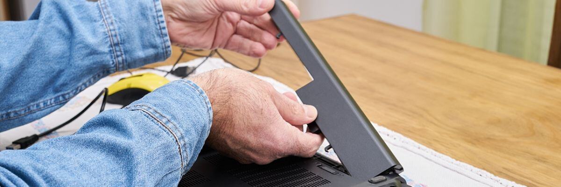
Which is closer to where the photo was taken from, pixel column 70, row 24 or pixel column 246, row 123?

Pixel column 246, row 123

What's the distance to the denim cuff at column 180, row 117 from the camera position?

1.12 metres

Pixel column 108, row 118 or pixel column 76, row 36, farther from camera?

Pixel column 76, row 36

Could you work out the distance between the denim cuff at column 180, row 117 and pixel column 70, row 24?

0.41 metres

